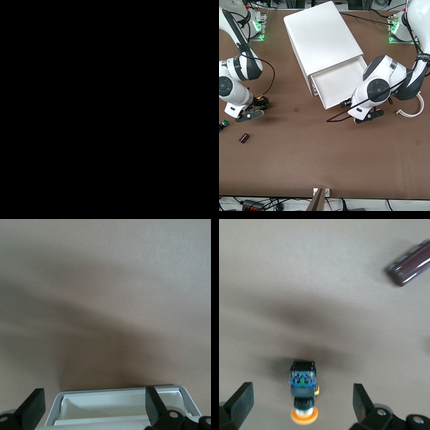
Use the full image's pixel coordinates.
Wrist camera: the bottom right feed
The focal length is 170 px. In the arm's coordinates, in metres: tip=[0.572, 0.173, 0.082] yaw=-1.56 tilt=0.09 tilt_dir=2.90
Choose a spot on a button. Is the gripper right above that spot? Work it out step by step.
Button: at (303, 395)
Spot straight below the gripper: (309, 355)
Gap right in the image ≈ -0.008 m
Gap up in the image ≈ -0.047 m
Image right, in the arm's axes = (cos(yaw), sin(yaw)) = (cos(-1.56), sin(-1.56)) = (0.011, -1.000)
Image up, in the arm's axes = (-sin(yaw), cos(yaw)) = (1.000, 0.011)
Move = gap right × image right + gap up × image up = -0.008 × (0.011, -1.000) + (-0.047) × (1.000, 0.011) = (-0.047, 0.007) m
Target = tip + move = (0.572, 0.173) + (-0.047, 0.007) = (0.525, 0.180) m
Length of the move = √((-0.047)² + 0.007²) = 0.048 m
Lined up (within 0.02 m)? 0.048 ≥ 0.02, so no
